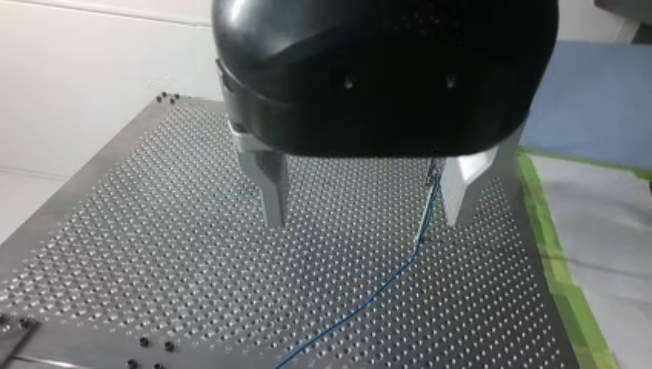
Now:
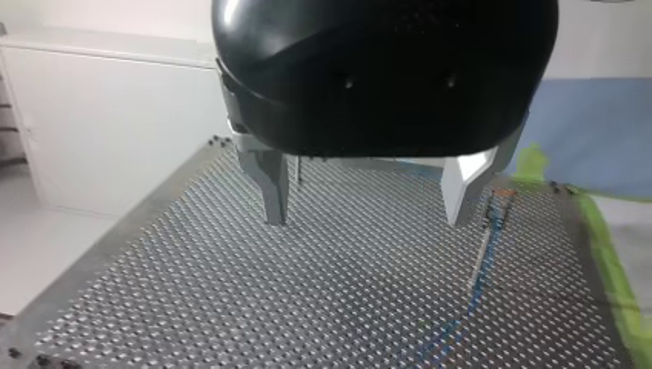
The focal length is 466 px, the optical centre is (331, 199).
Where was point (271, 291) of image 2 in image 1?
[227, 248]
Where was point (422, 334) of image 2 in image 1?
[370, 284]
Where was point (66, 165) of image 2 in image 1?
[4, 120]
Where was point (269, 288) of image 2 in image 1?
[226, 245]
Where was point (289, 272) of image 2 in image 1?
[245, 230]
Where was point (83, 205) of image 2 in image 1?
[24, 162]
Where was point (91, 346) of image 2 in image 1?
[50, 304]
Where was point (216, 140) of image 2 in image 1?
[164, 97]
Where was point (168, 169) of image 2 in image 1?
[115, 126]
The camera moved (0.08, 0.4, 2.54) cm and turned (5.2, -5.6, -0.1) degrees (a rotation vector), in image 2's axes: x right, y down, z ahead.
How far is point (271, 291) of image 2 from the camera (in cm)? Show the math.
Match in image 1: (227, 248)
Lens distortion: small
Corrected for the turn = (227, 248) rotated by (-5.2, 5.6, 0.1) degrees = (273, 290)
Shift in x = 273 - 271 = 2 px, too small to triangulate
Estimated depth ~ 67.0 cm
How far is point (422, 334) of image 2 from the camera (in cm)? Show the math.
Match in image 1: (370, 284)
Lens distortion: small
Corrected for the turn = (370, 284) rotated by (-5.2, 5.6, 0.1) degrees = (418, 330)
Shift in x = 418 - 422 = -4 px, too small to triangulate
Estimated depth ~ 61.8 cm
